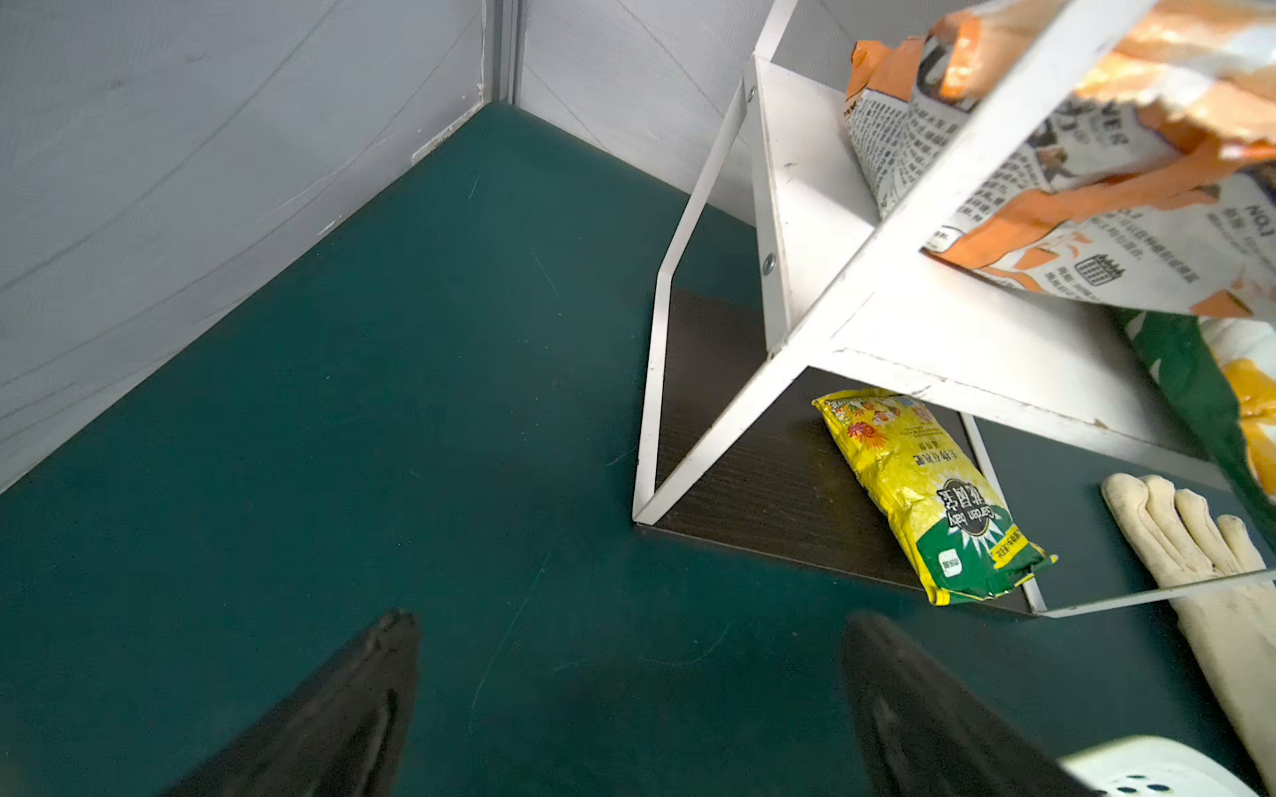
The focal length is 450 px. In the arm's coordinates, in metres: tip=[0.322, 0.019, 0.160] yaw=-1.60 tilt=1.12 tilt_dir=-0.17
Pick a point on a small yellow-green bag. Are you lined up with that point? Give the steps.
Small yellow-green bag: at (925, 497)
Where the gripper would land if lowered vertically: (543, 694)
Gap right in the image ≈ 0.222 m
Gap up in the image ≈ 0.098 m
Image right, in the arm's axes = (cos(yaw), sin(yaw)) = (cos(-1.60), sin(-1.60)) = (-0.029, -1.000)
Image up, in the arm's axes = (-sin(yaw), cos(yaw)) = (1.000, -0.029)
Move = gap right * image right + gap up * image up = 0.222 * (-0.029, -1.000) + 0.098 * (1.000, -0.029) = (0.092, -0.225) m
Target = tip + move = (0.322, 0.019) + (0.092, -0.225) = (0.414, -0.206) m
Length of the move = sqrt(0.092^2 + (-0.225)^2) = 0.243 m
Lined up (within 0.02 m)? 0.243 >= 0.02, so no
